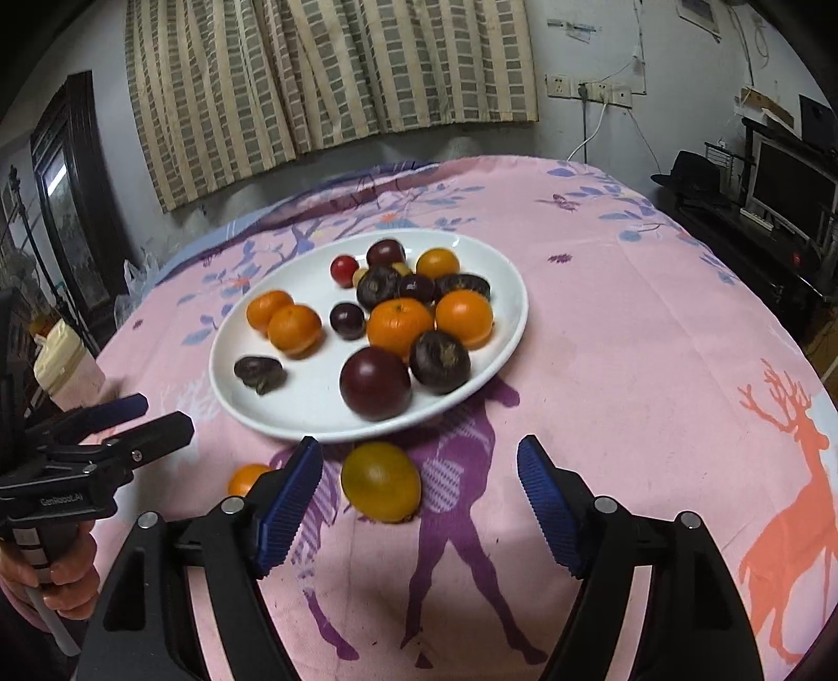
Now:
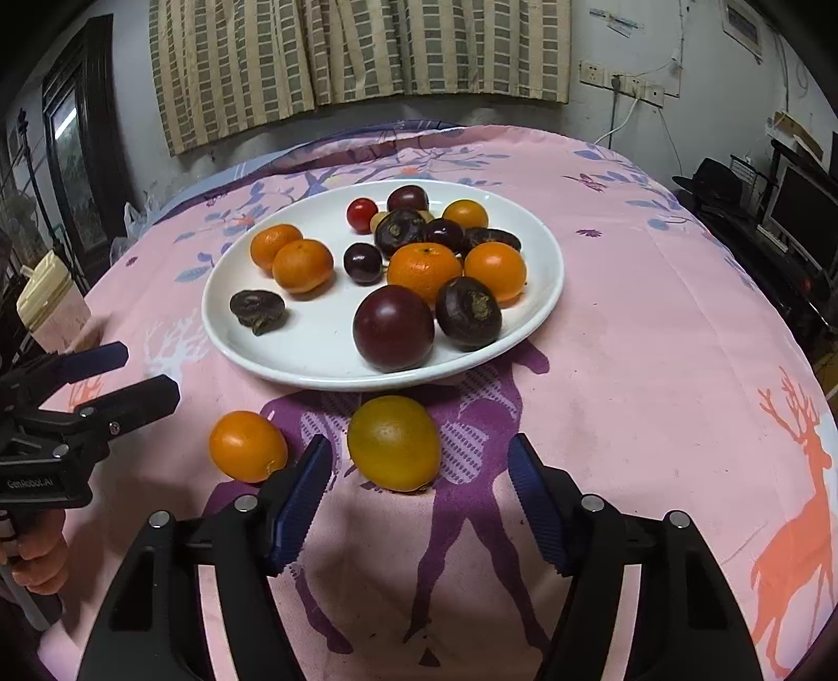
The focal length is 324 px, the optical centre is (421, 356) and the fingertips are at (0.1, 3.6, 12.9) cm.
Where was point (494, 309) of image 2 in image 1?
[462, 355]
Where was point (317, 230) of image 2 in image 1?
[305, 290]
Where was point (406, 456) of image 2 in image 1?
[390, 492]
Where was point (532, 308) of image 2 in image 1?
[499, 346]
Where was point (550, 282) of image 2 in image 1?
[515, 319]
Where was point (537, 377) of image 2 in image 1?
[508, 410]
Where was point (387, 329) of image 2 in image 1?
[368, 385]
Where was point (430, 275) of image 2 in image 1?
[402, 331]
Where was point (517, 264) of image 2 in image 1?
[482, 308]
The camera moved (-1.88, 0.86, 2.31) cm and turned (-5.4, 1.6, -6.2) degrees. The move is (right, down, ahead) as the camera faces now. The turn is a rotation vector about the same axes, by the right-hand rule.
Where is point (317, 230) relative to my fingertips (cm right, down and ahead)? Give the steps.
In image 1: (305, 290)
Lens distortion: too large to triangulate
Depth by eye ≈ 27.7 cm
Right of the camera ≈ -9.8 cm
Down from the camera ≈ -11.9 cm
Offset = (right, down, depth) - fingertips = (-9.8, -11.9, 27.7) - (0.1, 3.6, 12.9) = (-9.9, -15.5, 14.8) cm
Is that point where the fingertips would close? no
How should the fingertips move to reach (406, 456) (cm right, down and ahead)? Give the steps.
In image 1: (390, 492)
Lens distortion: too large to triangulate
Depth by eye ≈ 11.6 cm
Right of the camera = (x - centre x) * depth / focal length = (406 - 421) * 11.6 / 324 = -0.5 cm
Down from the camera = (y - centre y) * depth / focal length = (456 - 356) * 11.6 / 324 = 3.6 cm
Offset = (right, down, depth) - fingertips = (-0.5, 3.6, 11.6) - (0.1, 3.6, 12.9) = (-0.6, 0.0, -1.3) cm
Is that point where the fingertips would close? yes
